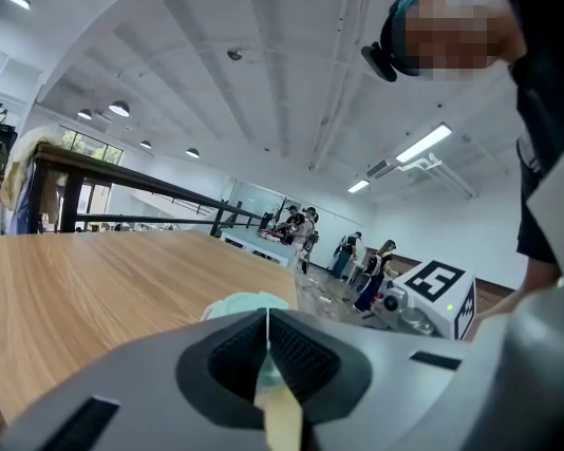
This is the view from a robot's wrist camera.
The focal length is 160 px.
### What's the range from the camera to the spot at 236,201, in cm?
570.4 cm

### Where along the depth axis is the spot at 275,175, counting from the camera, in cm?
572.5 cm

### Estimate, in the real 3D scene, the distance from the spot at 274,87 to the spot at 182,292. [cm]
362.6 cm

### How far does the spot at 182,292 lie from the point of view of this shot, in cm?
36.0 cm

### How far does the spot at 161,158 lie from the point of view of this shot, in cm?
502.4 cm

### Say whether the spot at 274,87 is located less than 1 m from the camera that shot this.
no

